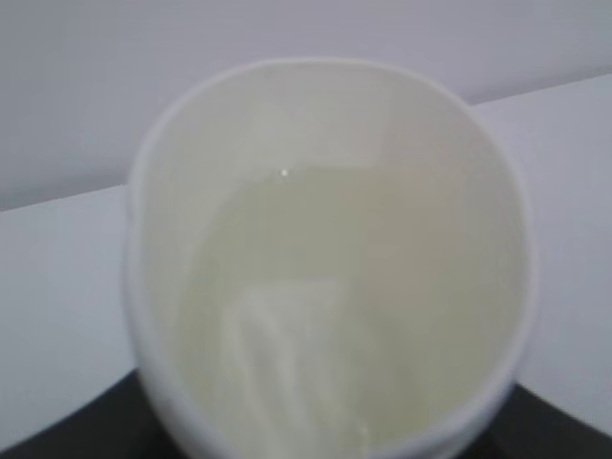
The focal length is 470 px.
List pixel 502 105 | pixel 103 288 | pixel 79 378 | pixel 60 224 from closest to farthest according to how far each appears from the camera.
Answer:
pixel 79 378
pixel 103 288
pixel 60 224
pixel 502 105

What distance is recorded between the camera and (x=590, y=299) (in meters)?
0.243

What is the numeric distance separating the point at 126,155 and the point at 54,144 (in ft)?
0.152

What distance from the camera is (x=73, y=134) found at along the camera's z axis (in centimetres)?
32.3

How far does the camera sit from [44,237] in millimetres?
293

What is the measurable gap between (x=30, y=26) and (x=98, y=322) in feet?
0.579

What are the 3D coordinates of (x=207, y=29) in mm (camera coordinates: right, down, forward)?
(-66, -123, 314)

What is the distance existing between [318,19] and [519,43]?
0.675 feet

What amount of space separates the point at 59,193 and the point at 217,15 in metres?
0.171

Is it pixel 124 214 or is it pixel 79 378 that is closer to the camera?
pixel 79 378

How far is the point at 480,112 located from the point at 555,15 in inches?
4.40

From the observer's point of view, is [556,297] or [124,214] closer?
[556,297]

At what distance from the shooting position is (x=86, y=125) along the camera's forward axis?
0.323m

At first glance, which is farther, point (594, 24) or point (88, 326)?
point (594, 24)

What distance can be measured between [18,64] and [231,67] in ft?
0.430

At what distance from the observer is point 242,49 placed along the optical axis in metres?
0.331

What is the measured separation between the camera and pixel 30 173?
328 millimetres

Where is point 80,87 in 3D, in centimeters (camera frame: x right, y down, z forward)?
(-14.6, -8.2, 30.7)

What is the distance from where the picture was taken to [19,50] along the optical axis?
28.0cm

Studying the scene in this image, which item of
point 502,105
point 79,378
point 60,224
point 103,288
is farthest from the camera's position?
point 502,105

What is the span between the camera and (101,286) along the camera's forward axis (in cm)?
25.8

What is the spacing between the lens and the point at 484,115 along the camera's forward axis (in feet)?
1.367

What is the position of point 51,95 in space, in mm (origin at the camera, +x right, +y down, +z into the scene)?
(-162, -76, 303)
